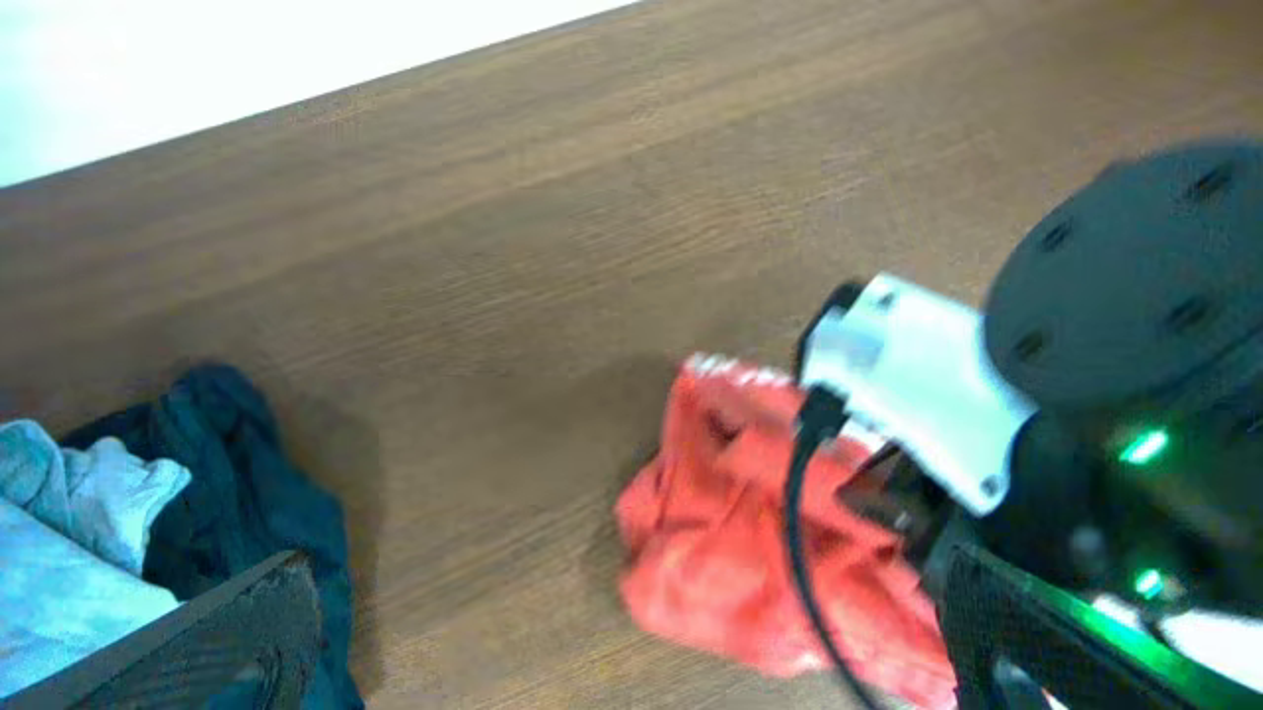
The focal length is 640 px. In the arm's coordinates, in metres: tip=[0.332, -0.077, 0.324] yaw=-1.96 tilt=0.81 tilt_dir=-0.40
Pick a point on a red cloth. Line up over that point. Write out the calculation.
Red cloth: pixel (707, 582)
Spot straight below the gripper: (621, 590)
Error right in the image: about 0.050 m
Error up in the image: about 0.004 m
Image right, in the arm's axes = (cos(yaw), sin(yaw)) = (cos(-1.96), sin(-1.96)) = (-0.379, -0.925)
Image up, in the arm's axes = (-sin(yaw), cos(yaw)) = (0.925, -0.379)
Move = error right * image right + error up * image up = 0.050 * (-0.379, -0.925) + 0.004 * (0.925, -0.379) = (-0.015, -0.048) m
Goal = tip + move = (0.332, -0.077) + (-0.015, -0.048) = (0.317, -0.125) m
Distance to move = sqrt((-0.015)^2 + (-0.048)^2) = 0.050 m
Lined up before the move (within 0.02 m)? 0.050 >= 0.02, so no
